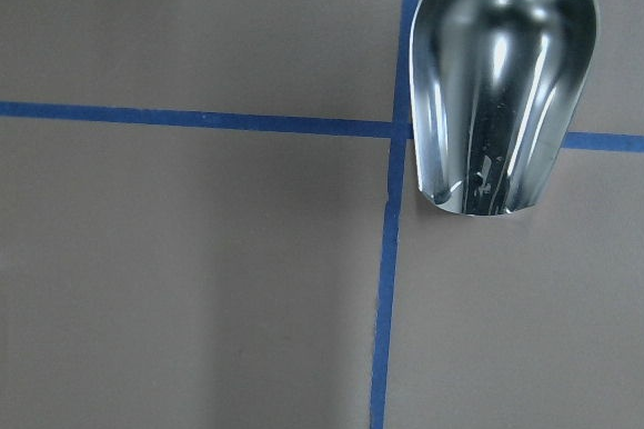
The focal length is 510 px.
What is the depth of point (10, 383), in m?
0.36
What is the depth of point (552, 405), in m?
0.32
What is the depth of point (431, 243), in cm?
32.5
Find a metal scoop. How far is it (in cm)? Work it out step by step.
Position in the image: (504, 30)
Endpoints: (411, 88), (581, 88)
Size in pixels = 581 - 411 = 170 px
Real size: about 9.4 cm
Distance = focal length * real size / size in pixels = 510 * 9.4 / 170 = 28.2 cm
